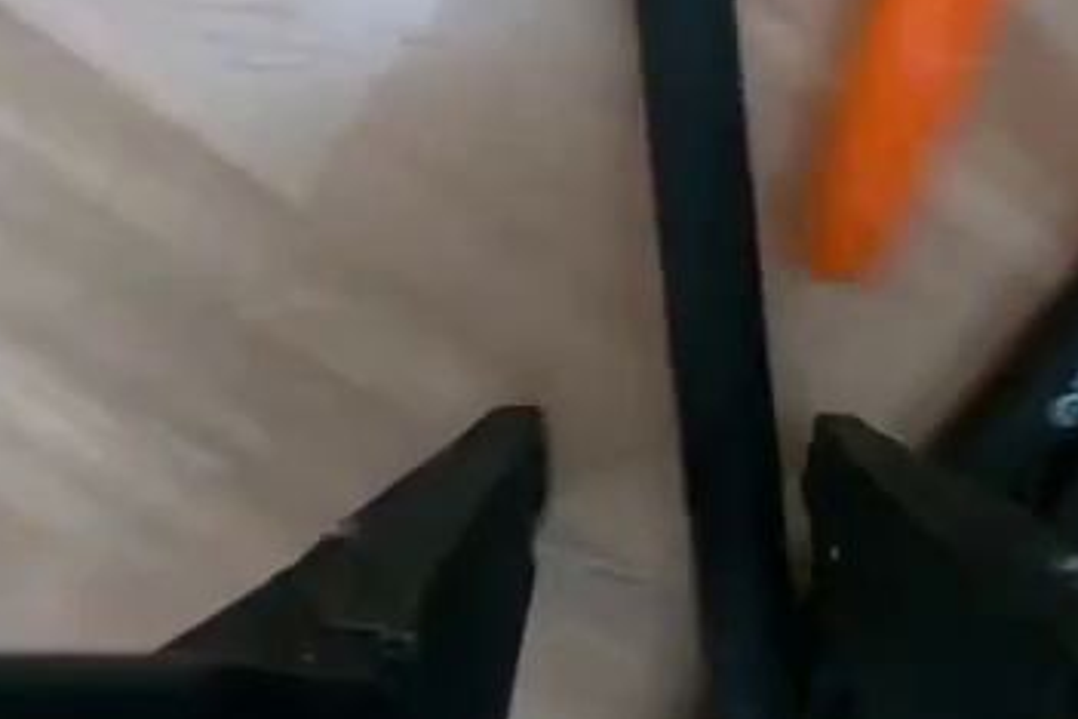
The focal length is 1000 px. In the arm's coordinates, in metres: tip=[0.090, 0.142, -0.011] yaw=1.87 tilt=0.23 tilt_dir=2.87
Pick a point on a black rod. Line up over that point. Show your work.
Black rod: pixel (692, 256)
Going straight down, the gripper lands at: (668, 457)
Offset right in the image ≈ 0.001 m
Offset up in the image ≈ 0.023 m
Image right, in the arm's axes = (cos(yaw), sin(yaw)) = (cos(1.87), sin(1.87)) = (-0.295, 0.956)
Image up, in the arm's axes = (-sin(yaw), cos(yaw)) = (-0.956, -0.295)
Move = offset right * image right + offset up * image up = 0.001 * (-0.295, 0.956) + 0.023 * (-0.956, -0.295) = (-0.022, -0.006) m
New position = tip + move = (0.090, 0.142) + (-0.022, -0.006) = (0.068, 0.136) m
Distance to move = sqrt((-0.022)^2 + (-0.006)^2) = 0.023 m
Lined up already (within 0.02 m)? 0.023 >= 0.02, so no
